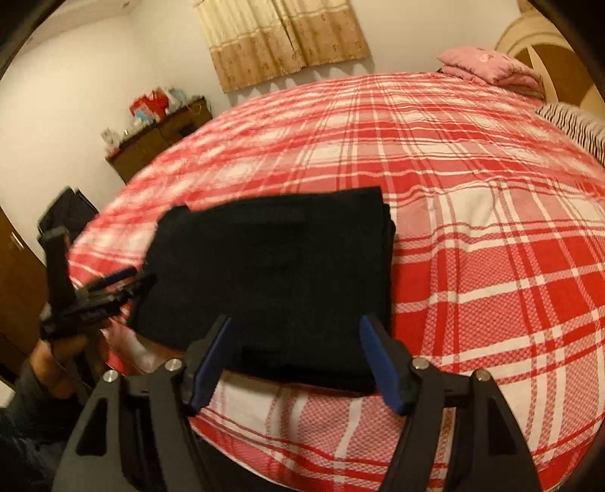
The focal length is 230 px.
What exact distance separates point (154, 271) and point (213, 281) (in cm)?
10.8

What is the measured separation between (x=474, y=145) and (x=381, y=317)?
325 mm

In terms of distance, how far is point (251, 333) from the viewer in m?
0.155

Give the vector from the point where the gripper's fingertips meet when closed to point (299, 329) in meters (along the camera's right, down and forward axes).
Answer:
(0.002, 0.009, 0.014)

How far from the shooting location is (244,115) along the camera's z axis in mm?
838

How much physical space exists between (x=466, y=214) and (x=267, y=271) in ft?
0.569

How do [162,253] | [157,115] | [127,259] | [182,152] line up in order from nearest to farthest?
[162,253] < [127,259] < [182,152] < [157,115]

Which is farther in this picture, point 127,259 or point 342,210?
point 127,259

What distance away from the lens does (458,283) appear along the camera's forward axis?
12.8cm

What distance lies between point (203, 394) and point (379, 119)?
49.9 cm

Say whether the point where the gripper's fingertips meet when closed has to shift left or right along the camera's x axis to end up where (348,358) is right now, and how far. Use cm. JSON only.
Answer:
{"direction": "right", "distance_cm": 3.0}

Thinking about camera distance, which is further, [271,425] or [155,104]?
[155,104]

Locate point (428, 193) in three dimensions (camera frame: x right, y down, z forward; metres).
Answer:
(0.130, -0.063, 0.193)

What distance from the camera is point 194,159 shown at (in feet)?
1.874

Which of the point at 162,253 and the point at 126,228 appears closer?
the point at 162,253

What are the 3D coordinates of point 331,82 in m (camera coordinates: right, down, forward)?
(0.205, -0.958, 0.991)

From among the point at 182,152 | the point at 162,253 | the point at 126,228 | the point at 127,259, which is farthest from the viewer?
the point at 182,152

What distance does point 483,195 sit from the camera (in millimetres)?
153

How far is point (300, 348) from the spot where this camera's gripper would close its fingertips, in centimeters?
2.0

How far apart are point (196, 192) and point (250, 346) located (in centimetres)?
33.8

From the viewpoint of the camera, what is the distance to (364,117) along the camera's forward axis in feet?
1.328

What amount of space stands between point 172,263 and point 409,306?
23.3cm

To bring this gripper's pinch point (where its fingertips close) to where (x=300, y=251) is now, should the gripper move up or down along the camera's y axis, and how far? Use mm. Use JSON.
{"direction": "up", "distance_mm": 42}

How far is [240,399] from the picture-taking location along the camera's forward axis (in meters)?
0.147

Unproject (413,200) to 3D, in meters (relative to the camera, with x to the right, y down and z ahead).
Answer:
(0.114, -0.055, 0.196)

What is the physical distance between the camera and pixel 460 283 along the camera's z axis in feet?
0.420

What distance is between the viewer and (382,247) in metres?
0.153
